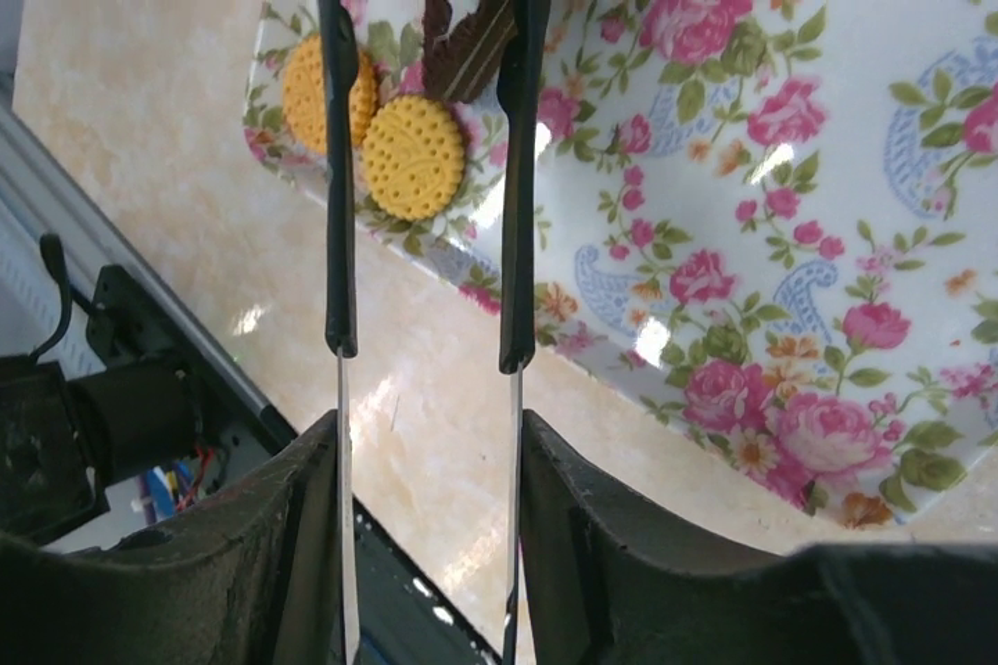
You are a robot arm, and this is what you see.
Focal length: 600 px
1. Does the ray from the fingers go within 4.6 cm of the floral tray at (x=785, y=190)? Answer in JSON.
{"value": false}
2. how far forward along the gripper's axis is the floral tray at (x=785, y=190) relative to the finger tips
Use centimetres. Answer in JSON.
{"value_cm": 6.7}
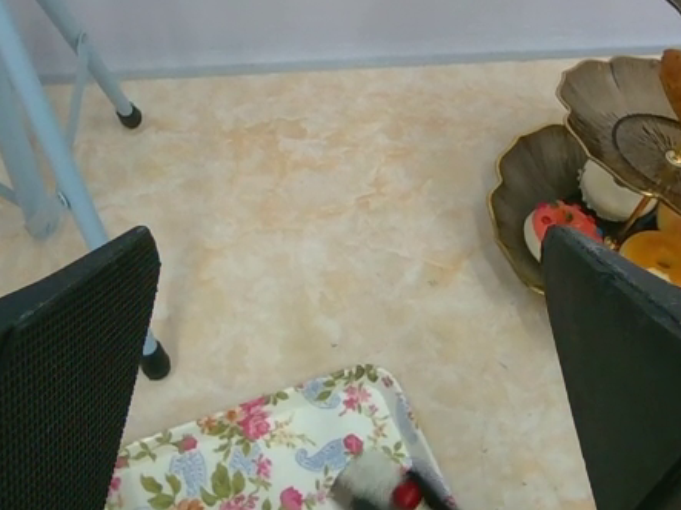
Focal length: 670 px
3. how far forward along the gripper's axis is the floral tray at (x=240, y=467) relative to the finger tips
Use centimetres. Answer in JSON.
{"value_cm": 4.1}
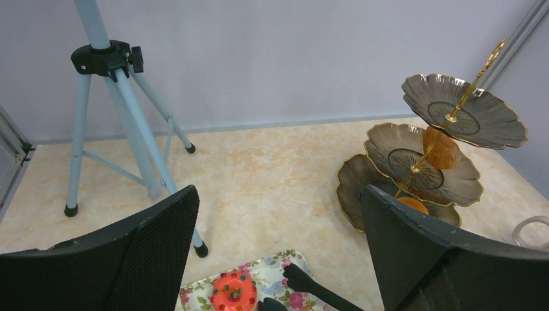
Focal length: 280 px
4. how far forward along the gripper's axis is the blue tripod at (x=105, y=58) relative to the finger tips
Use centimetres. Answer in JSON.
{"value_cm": 19.2}
